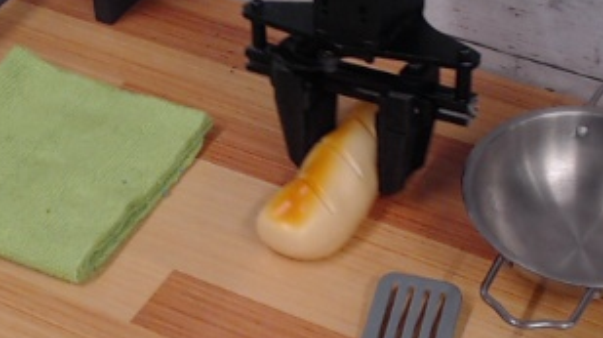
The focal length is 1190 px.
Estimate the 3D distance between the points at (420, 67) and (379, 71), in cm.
2.0
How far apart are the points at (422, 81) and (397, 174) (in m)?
0.042
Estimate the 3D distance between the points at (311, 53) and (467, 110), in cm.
7.3
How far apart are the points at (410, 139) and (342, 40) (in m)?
0.047
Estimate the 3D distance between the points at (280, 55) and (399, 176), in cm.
6.9
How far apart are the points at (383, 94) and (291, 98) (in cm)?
4.3
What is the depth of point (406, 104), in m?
0.457
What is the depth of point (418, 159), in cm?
49.9
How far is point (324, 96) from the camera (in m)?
0.503
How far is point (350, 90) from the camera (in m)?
0.479
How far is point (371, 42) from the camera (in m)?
0.454
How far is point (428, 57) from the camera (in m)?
0.449
